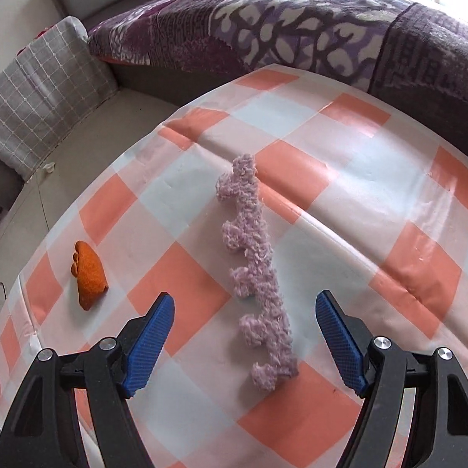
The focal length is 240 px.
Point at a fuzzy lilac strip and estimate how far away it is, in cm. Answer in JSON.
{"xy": [256, 274], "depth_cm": 13.0}
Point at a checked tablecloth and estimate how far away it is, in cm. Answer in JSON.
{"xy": [385, 250], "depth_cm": 12.3}
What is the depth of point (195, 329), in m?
0.13
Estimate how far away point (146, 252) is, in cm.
16.0
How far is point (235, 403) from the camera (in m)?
0.11
